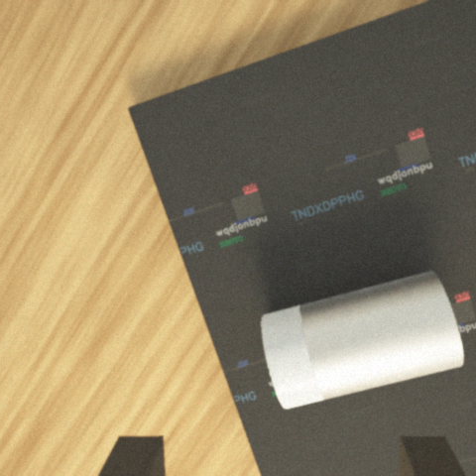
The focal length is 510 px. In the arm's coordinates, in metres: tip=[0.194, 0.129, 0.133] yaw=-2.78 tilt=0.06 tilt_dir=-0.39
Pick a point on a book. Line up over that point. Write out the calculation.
Book: at (389, 197)
Going straight down, the gripper lands at: (289, 359)
Error right in the image ≈ 0.035 m
Error up in the image ≈ 0.049 m
Image right, in the arm's axes = (cos(yaw), sin(yaw)) = (cos(-2.78), sin(-2.78)) = (-0.935, -0.354)
Image up, in the arm's axes = (-sin(yaw), cos(yaw)) = (0.354, -0.935)
Move = error right × image right + error up × image up = 0.035 × (-0.935, -0.354) + 0.049 × (0.354, -0.935) = (-0.015, -0.058) m
Target = tip + move = (0.194, 0.129) + (-0.015, -0.058) = (0.179, 0.071) m
Length of the move = √((-0.015)² + (-0.058)²) = 0.060 m
Lined up before the move (within 0.02 m)? 0.060 ≥ 0.02, so no
